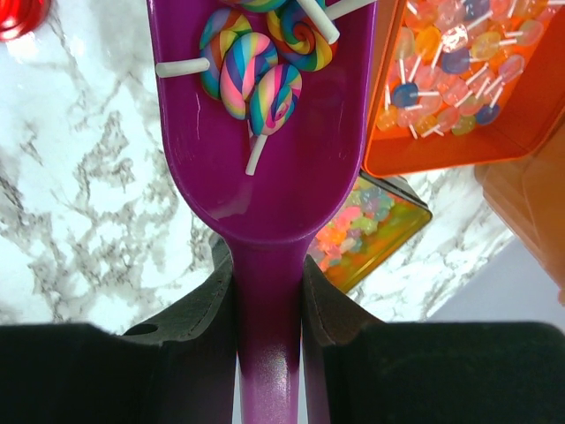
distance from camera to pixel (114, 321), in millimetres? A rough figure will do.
422 mm
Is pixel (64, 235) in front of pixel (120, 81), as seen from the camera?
No
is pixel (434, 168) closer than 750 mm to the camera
Yes
